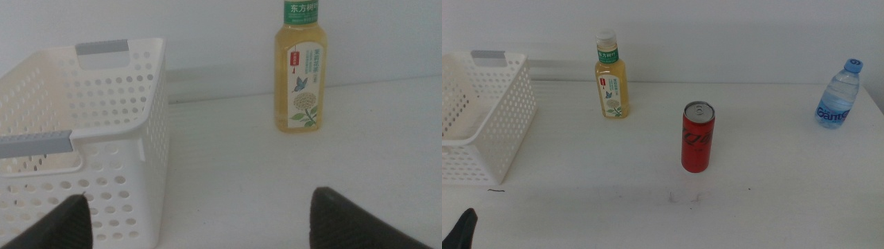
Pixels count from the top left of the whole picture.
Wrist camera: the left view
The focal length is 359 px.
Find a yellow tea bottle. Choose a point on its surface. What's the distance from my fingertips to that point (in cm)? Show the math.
Where the fingertips would meet: at (204, 213), depth ≈ 11.9 cm
Yellow tea bottle: at (300, 57), depth ≈ 44.3 cm
Ahead = object depth - fingertip depth = 44.3 - 11.9 = 32.4 cm
Right of the fingertips ≈ 12.9 cm
Down from the fingertips ≈ -11.4 cm
Total distance = √(ahead² + right² + down²) = √(32.4² + 12.9² + (-11.4)²) = 36.7 cm
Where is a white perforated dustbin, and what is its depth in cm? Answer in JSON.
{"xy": [63, 172], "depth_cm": 28.2}
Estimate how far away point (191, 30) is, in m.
0.587
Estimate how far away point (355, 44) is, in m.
0.602
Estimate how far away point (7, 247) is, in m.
0.083
